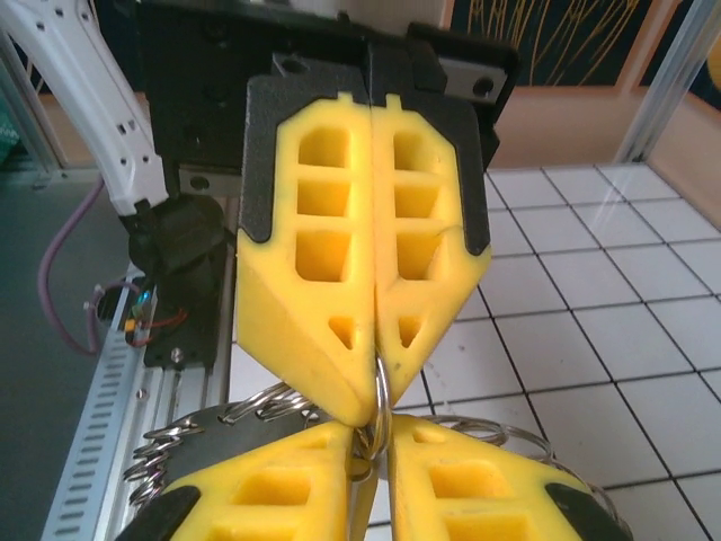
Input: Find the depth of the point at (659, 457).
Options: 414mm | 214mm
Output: 414mm
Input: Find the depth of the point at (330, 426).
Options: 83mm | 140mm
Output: 83mm
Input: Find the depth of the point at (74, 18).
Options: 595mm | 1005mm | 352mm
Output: 352mm
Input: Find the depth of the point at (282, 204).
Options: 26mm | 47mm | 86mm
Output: 86mm
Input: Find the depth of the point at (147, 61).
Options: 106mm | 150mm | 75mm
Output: 106mm
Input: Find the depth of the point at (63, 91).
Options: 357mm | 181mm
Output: 357mm
